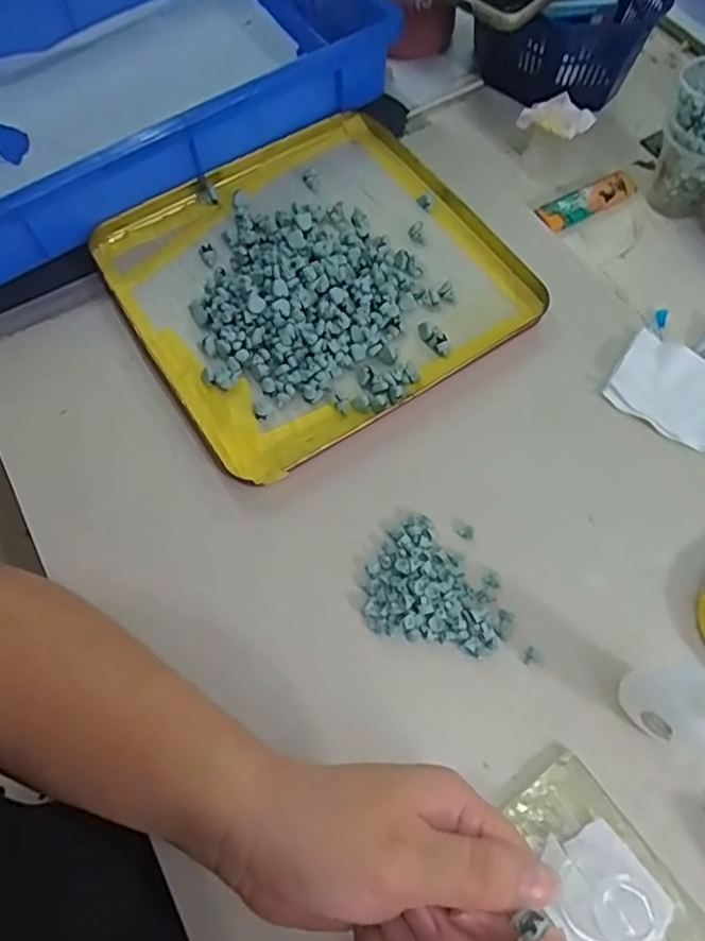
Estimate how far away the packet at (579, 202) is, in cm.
47.4
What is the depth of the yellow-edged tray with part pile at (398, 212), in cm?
43.5
